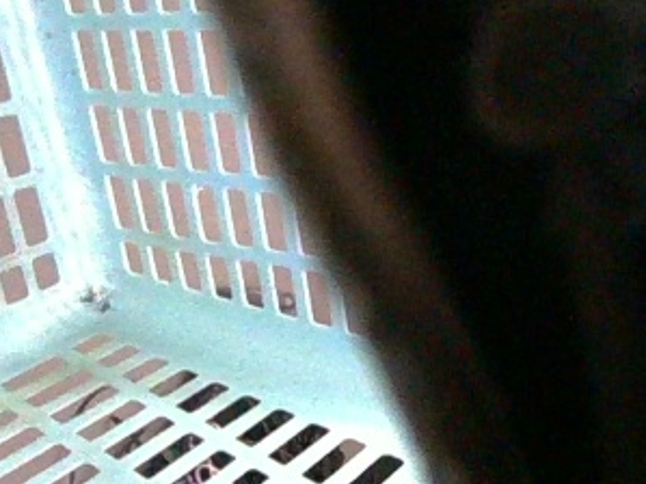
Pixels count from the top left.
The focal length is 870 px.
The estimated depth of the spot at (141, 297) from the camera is 34.4 cm.
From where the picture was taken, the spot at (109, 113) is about 31.9 cm away.
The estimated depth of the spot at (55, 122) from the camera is 32.8 cm.
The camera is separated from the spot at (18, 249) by 33.5 cm.
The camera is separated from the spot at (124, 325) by 33.9 cm.
